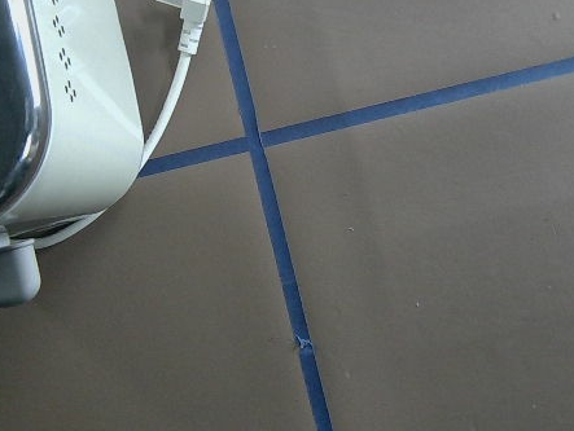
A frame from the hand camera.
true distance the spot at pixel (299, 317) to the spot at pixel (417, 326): 74 millimeters
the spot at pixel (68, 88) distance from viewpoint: 225 millimeters
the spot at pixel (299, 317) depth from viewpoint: 382 millimeters
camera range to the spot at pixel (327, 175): 379 millimeters
